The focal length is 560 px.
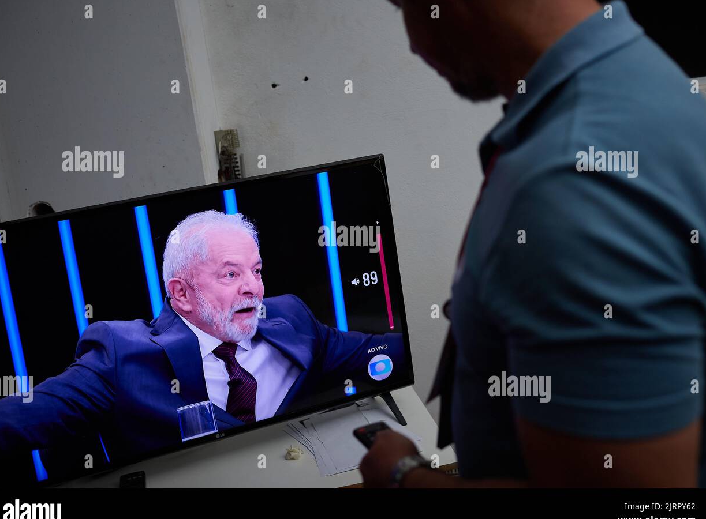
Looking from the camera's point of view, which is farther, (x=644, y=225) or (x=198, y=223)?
(x=198, y=223)

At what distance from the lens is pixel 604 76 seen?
43 cm

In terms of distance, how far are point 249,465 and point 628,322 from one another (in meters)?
1.02

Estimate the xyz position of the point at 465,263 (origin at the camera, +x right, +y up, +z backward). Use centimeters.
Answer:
(9, 0, -47)

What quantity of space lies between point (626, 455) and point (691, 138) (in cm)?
24

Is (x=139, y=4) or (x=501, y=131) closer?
(x=501, y=131)

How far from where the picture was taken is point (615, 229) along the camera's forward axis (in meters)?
0.38

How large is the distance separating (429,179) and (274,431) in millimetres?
873

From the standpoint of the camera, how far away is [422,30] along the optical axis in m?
0.56

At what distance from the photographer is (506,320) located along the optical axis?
41 centimetres

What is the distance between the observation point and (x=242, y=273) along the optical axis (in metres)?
1.17

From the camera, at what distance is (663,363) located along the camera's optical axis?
39 centimetres

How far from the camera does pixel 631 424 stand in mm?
391

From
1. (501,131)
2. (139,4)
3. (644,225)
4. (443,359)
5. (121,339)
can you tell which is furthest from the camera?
(139,4)

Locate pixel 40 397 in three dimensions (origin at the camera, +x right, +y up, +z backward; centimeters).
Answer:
(-62, -27, -110)

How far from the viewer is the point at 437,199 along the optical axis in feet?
5.72

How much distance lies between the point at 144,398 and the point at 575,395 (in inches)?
38.4

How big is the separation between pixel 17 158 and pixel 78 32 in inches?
16.8

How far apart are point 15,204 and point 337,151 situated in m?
0.99

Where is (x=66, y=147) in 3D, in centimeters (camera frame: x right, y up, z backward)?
(-84, 33, -163)

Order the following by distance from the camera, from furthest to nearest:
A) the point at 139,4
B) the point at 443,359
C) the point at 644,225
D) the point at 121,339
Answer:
1. the point at 139,4
2. the point at 121,339
3. the point at 443,359
4. the point at 644,225

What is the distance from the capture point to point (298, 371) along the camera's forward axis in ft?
4.10

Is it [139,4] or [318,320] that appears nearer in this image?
[318,320]
